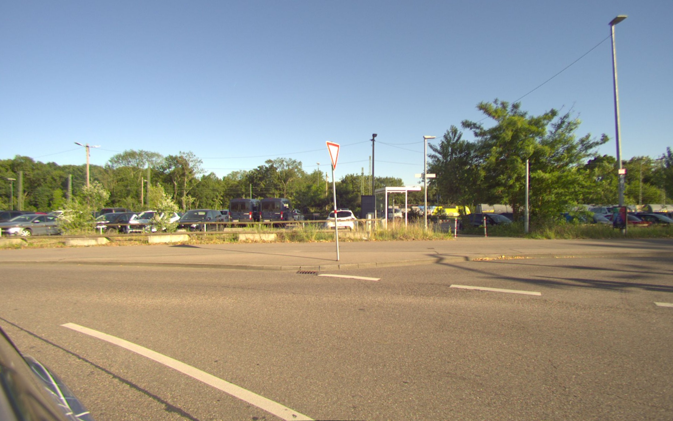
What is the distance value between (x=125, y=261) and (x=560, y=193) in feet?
59.8

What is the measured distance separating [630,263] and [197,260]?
11999 millimetres

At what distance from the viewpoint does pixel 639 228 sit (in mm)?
14406

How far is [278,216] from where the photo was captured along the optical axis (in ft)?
94.3

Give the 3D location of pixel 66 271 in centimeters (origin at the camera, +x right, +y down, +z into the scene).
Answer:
(-756, 172, 998)

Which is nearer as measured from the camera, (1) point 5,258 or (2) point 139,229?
(1) point 5,258

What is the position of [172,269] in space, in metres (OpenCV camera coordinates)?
(-4.49, 1.65, 9.91)

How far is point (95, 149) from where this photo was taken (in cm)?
3741

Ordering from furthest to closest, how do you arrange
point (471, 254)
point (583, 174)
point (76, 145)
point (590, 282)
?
point (76, 145) → point (583, 174) → point (471, 254) → point (590, 282)

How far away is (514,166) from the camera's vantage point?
652 inches

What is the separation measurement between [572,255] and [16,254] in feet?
66.1

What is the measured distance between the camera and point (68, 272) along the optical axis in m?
9.79

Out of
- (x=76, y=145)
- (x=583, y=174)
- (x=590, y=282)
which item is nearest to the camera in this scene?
(x=590, y=282)

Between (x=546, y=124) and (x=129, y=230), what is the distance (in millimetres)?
23307

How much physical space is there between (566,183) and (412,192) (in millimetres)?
7287

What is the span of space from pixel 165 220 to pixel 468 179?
15.9 meters

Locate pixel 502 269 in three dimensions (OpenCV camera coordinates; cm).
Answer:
(413, 142, 842)

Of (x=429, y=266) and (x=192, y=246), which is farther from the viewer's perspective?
(x=192, y=246)

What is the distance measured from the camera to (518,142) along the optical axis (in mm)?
17853

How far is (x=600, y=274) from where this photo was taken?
765 centimetres

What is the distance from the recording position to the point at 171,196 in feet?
63.2

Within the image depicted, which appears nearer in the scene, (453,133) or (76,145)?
(453,133)

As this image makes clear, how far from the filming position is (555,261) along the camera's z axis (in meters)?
9.61
